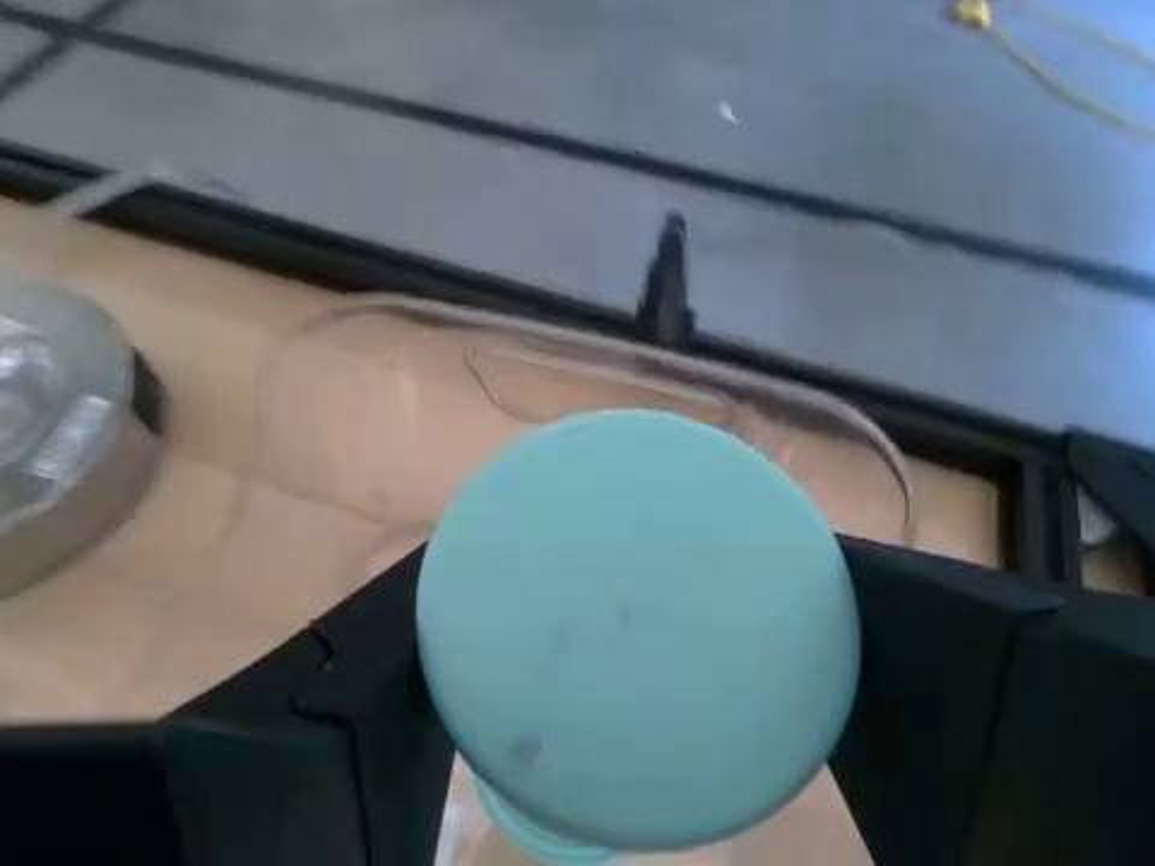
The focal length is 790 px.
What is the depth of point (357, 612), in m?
0.077
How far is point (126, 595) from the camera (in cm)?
27.3
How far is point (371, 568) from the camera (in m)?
0.285
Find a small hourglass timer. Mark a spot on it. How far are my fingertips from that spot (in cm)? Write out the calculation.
Where the fingertips would meet: pixel (631, 563), depth ≈ 10.9 cm
Small hourglass timer: pixel (636, 614), depth ≈ 7.5 cm
Ahead = object depth - fingertip depth = 7.5 - 10.9 = -3.4 cm
Right of the fingertips ≈ -0.3 cm
Down from the fingertips ≈ -0.1 cm
Total distance = sqrt(ahead^2 + right^2 + down^2) = sqrt((-3.4)^2 + (-0.3)^2 + (-0.1)^2) = 3.4 cm
